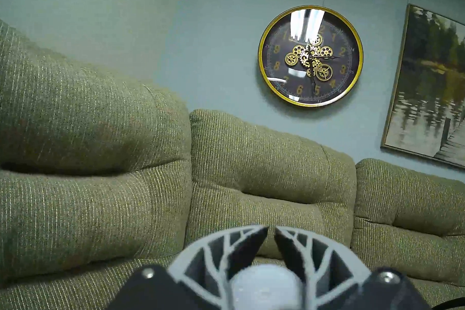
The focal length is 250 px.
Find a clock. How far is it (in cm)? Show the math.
Location: (309, 50)
Opposite edges: (258, 56), (362, 56)
Span in pixels = 362 − 258 = 104 px
Physical span ≈ 59.4 cm
Depth = focal length × physical span ÷ span in pixels = 250 × 59.4 ÷ 104 = 142.8 cm
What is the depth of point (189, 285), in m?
0.075
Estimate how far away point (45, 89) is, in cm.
37.6
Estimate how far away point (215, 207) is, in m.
0.758
